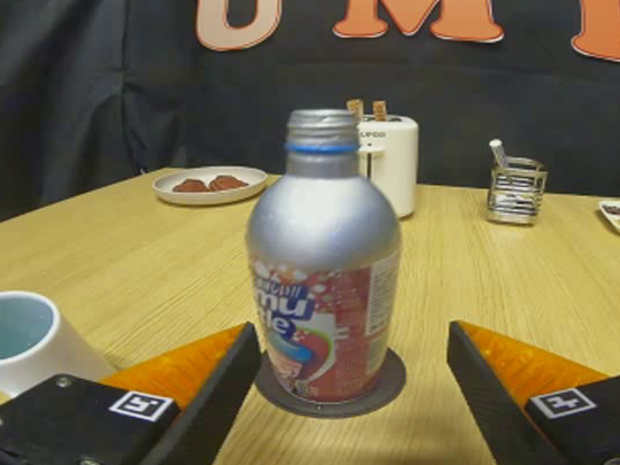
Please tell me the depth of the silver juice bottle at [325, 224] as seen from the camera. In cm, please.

About 16.1 cm

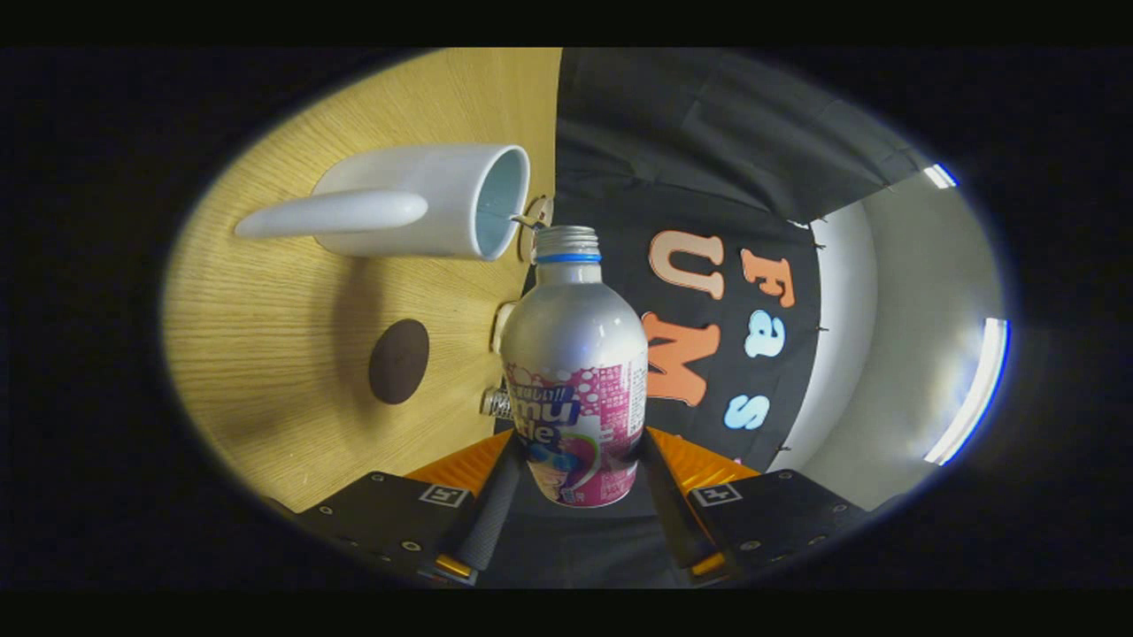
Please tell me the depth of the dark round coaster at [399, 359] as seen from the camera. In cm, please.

About 26.0 cm

